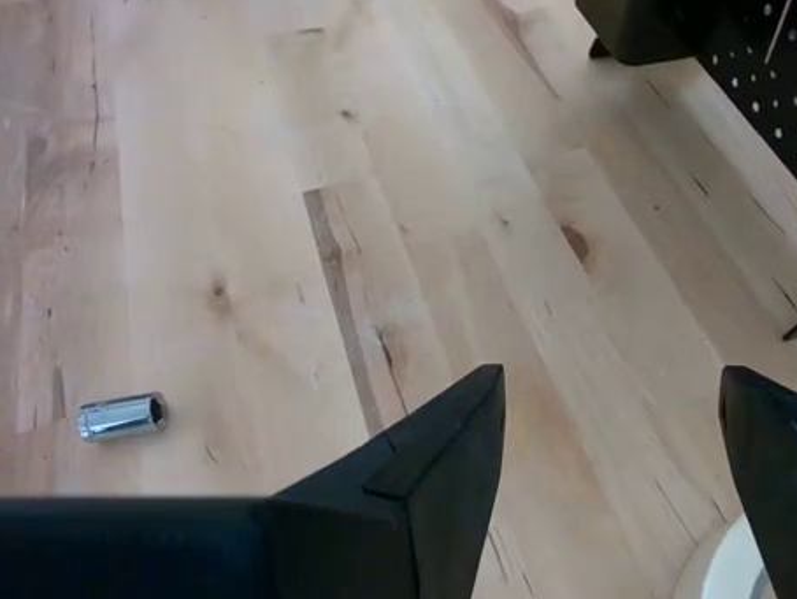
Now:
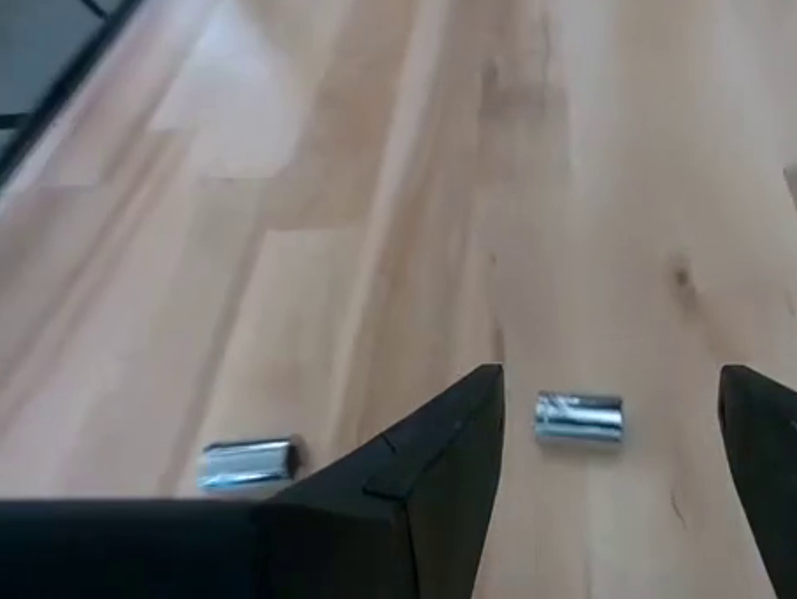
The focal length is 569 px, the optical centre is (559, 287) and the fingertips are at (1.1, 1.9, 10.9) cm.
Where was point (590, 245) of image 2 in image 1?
[140, 281]
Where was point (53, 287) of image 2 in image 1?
out of view
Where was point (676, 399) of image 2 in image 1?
[213, 384]
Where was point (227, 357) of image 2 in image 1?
out of view
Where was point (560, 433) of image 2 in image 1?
[104, 431]
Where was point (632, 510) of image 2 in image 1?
[177, 468]
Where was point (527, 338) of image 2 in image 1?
[85, 368]
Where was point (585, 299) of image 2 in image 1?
[136, 325]
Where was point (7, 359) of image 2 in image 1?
out of view
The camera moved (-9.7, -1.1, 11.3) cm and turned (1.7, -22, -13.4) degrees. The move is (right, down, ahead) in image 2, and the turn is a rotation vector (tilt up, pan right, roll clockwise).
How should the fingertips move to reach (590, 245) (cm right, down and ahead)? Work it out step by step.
Match in image 1: (140, 281)
Lens distortion: small
Corrected for the turn = (140, 281) rotated by (-1.7, 22, 13.4) degrees = (420, 240)
Disparity in x = 420 − 590 = -170 px
Pixels from centre = 420 − 559 = -139 px
Depth = (focal length × move right − pixels from centre × move ahead) / disparity = (569 × (-9.7) − (-139) × 11.3) / (-170) = (-5519.3 − (-1570.7)) / (-170) = -3948.6 / (-170) = 23.2 cm
Right of the camera = (x − centre x) × depth / focal length = (590 − 559) × 23.2 / 569 = 1.3 cm
Down from the camera = (y − centre y) × depth / focal length = (245 − 287) × 23.2 / 569 = -1.7 cm
From the fingertips = (right, down, depth) − fingertips = (1.3, -1.7, 23.2) − (1.1, 1.9, 10.9) = (0.2, -3.6, 12.3) cm
If I closed now, would that point be between the fingertips? no
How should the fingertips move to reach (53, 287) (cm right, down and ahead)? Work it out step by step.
Match in image 1: out of view, so can't triangulate
Depth by eye ≈ 23.2 cm
Right of the camera ≈ -20.9 cm
Down from the camera ≈ 0.0 cm
From the fingertips = (right, down, depth) − fingertips = (-20.9, 0.0, 23.2) − (1.1, 1.9, 10.9) = (-22.0, -1.9, 12.3) cm
If I closed now, would that point be between the fingertips? no
